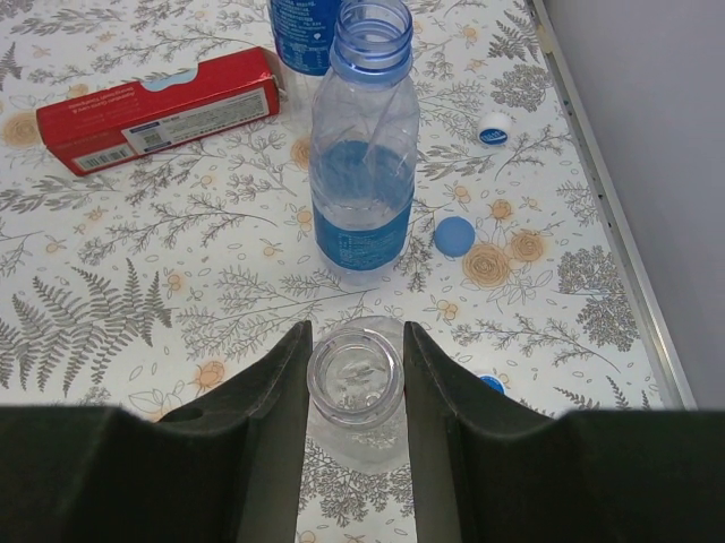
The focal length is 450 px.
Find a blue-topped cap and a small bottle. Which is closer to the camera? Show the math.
Blue-topped cap: at (454, 236), depth ≈ 36.5 cm
Small bottle: at (366, 112), depth ≈ 18.8 cm
Comparison: 18.8 < 36.5
Closer: small bottle
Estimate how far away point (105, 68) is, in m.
0.426
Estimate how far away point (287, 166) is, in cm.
39.4
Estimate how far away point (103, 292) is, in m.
0.348
